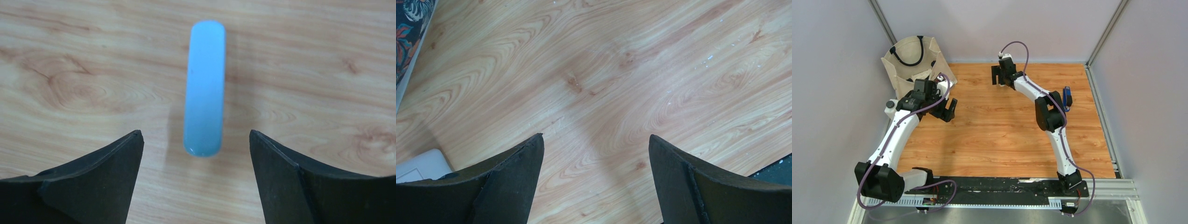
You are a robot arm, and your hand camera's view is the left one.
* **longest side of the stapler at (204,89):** 10.6 cm.
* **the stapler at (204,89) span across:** 2.8 cm.
